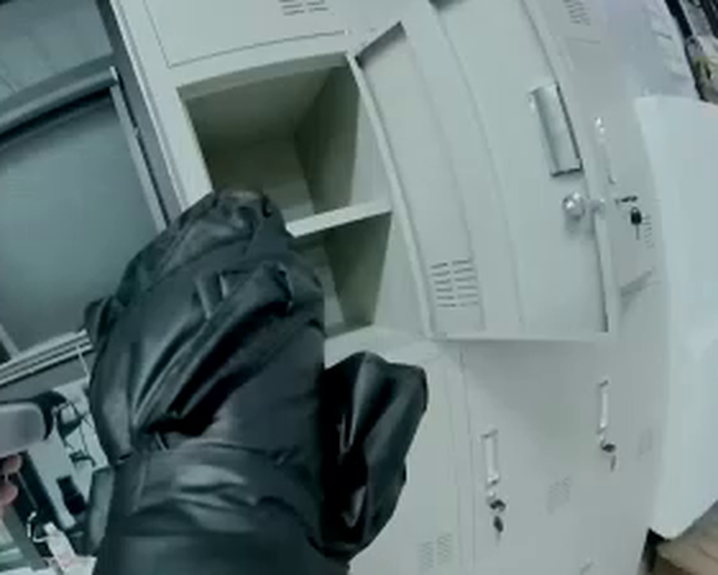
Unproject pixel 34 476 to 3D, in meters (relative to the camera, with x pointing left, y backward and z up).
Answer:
(1.188, -0.970, -0.665)

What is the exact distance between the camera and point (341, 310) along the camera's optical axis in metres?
0.959

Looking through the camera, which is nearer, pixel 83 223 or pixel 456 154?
pixel 456 154

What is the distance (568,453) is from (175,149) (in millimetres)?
826

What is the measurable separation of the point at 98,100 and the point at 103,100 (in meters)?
0.017

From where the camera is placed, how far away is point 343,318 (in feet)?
3.158

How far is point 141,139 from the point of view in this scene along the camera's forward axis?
3.680ft

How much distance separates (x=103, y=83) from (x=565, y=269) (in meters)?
1.332

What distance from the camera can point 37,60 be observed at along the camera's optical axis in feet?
3.627

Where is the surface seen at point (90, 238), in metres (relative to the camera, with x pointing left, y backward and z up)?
(0.873, -1.122, 0.216)

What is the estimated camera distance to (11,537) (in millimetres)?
784

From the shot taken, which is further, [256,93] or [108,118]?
[108,118]

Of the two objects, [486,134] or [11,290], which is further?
[11,290]

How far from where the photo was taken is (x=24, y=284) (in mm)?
1032

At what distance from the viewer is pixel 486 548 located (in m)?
0.636

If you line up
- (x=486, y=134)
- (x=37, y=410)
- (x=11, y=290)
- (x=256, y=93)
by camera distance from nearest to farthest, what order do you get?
(x=37, y=410) → (x=486, y=134) → (x=256, y=93) → (x=11, y=290)

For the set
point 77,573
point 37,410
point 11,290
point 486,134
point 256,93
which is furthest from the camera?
point 11,290

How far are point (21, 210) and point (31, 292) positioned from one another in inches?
11.65

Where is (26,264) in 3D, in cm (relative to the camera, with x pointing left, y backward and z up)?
(110.7, -103.4, 15.5)

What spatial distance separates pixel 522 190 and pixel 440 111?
13.5cm

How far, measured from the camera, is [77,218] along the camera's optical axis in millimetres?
1105

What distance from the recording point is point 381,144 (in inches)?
22.49

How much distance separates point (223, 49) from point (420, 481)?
685 millimetres
